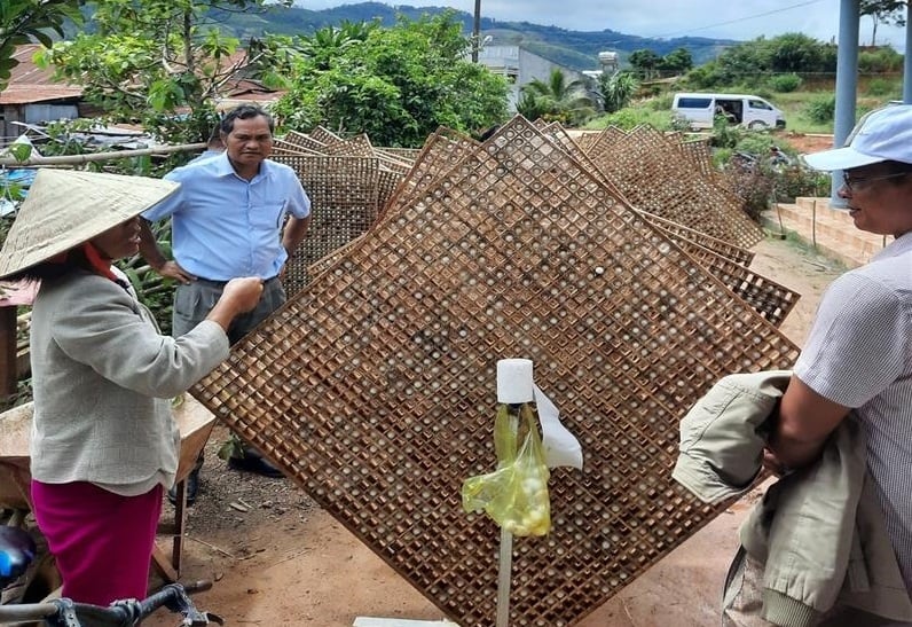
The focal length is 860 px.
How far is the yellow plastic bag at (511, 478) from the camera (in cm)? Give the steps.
Opposite edges: (505, 404), (506, 532)
Real size: about 33.1 cm
Size in pixels = sqrt((506 - 505)^2 + (532 - 404)^2) = 128 px
Depth = focal length * real size / size in pixels = 860 * 33.1 / 128 = 222.4 cm
